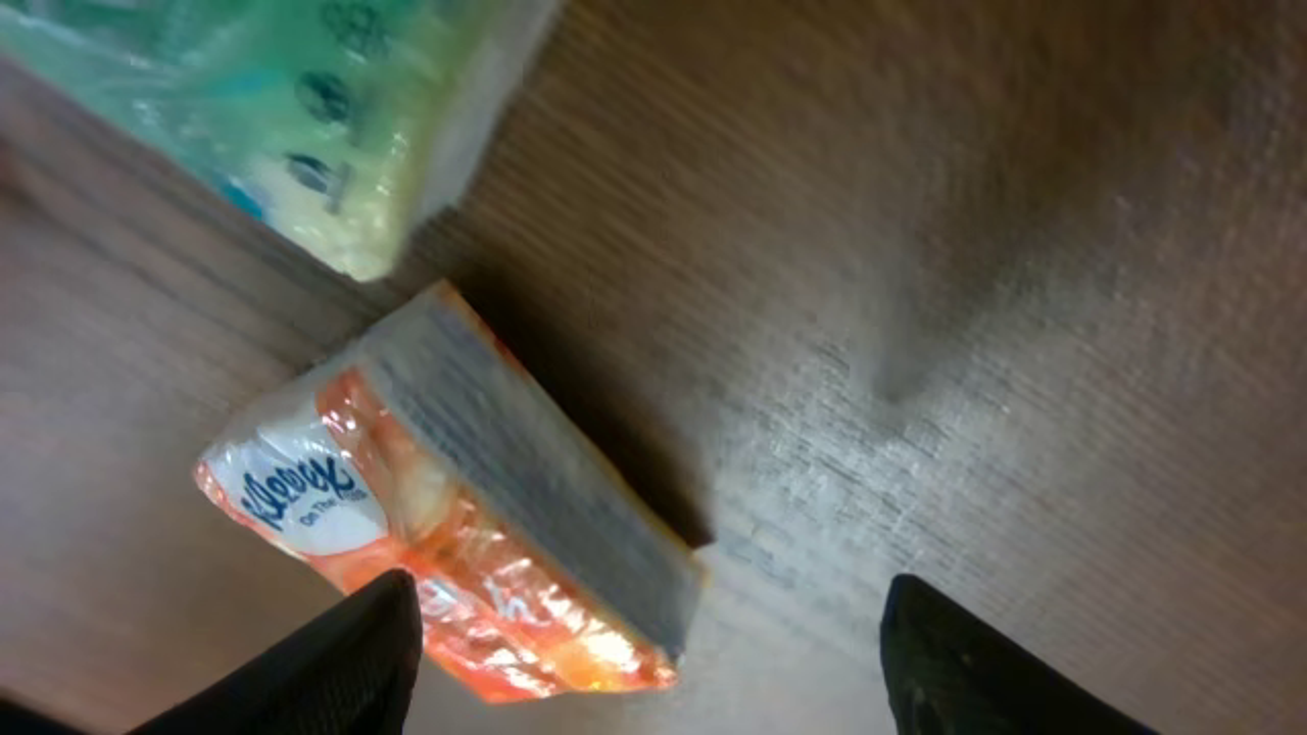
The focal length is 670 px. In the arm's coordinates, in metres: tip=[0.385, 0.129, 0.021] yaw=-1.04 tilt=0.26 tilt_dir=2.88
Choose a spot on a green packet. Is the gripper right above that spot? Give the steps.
Green packet: pixel (309, 103)
Spot straight below the gripper: (677, 475)
Gap right in the picture ~ -0.030 m
Gap up in the picture ~ 0.069 m
Picture right, in the arm's axes = (cos(yaw), sin(yaw)) = (cos(-1.04), sin(-1.04)) = (0.506, -0.862)
Picture up, in the arm's axes = (-sin(yaw), cos(yaw)) = (0.862, 0.506)
Move = gap right * picture right + gap up * picture up = -0.030 * (0.506, -0.862) + 0.069 * (0.862, 0.506) = (0.044, 0.061) m
New position = tip + move = (0.385, 0.129) + (0.044, 0.061) = (0.429, 0.190) m
Distance to move = sqrt(0.044**2 + 0.061**2) = 0.075 m
Lined up (within 0.02 m)? 0.075 >= 0.02, so no
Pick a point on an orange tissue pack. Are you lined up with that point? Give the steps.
Orange tissue pack: pixel (480, 540)
Spot straight below the gripper: (677, 475)
Gap right in the picture ~ -0.024 m
Gap up in the picture ~ 0.011 m (as if seen from straight overhead; perspective puts the point's pixel below the landing spot)
Picture right, in the arm's axes = (cos(yaw), sin(yaw)) = (cos(-1.04), sin(-1.04)) = (0.506, -0.862)
Picture up, in the arm's axes = (-sin(yaw), cos(yaw)) = (0.862, 0.506)
Move = gap right * picture right + gap up * picture up = -0.024 * (0.506, -0.862) + 0.011 * (0.862, 0.506) = (-0.003, 0.026) m
New position = tip + move = (0.385, 0.129) + (-0.003, 0.026) = (0.382, 0.155) m
Distance to move = sqrt((-0.003)**2 + 0.026**2) = 0.026 m
Lined up (within 0.02 m)? 0.026 >= 0.02, so no
